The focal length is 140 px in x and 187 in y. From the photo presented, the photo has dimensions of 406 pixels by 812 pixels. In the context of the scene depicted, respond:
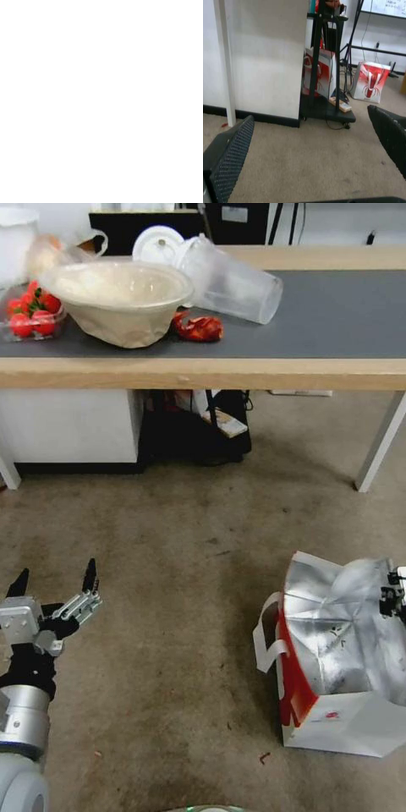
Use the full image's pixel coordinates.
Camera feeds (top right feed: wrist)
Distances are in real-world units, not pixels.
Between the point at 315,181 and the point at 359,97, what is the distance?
3.577ft

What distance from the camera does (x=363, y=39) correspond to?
279.0 centimetres

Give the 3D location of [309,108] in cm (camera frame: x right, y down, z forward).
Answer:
(4.0, 4.3, 104.7)

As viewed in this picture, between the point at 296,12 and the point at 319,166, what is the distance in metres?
0.64

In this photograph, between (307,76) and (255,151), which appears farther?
(307,76)

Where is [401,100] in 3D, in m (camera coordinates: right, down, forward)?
(1.213, -0.011, 1.751)

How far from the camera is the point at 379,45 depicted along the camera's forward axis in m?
2.82

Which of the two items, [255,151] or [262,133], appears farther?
[262,133]

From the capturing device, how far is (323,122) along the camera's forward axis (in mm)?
1067

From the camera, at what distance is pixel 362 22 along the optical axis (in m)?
2.68

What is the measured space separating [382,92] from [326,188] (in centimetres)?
160.4

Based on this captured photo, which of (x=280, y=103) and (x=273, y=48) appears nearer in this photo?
(x=273, y=48)

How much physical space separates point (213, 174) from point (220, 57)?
2.655 feet

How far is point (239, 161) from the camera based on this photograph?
3.51 inches

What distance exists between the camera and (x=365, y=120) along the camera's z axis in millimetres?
1208

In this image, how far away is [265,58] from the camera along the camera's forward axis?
829mm

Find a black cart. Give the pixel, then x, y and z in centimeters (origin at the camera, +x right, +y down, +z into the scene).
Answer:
[327, 110], at (17.6, 5.2, 106.5)

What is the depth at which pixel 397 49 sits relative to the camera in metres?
2.84
